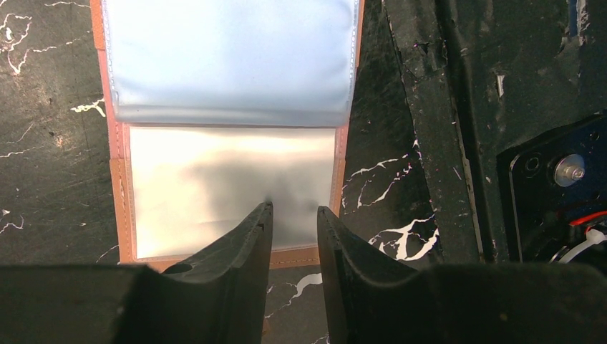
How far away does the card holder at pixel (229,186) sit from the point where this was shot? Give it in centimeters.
Roughly 14.1 centimeters.

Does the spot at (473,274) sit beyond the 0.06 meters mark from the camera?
nope

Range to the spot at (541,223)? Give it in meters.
I'd say 0.196 meters.

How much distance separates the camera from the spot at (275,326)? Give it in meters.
It's roughly 0.178 meters from the lens.

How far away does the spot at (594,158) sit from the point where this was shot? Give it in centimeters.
The spot at (594,158) sits about 18.8 centimeters away.

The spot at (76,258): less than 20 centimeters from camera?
yep

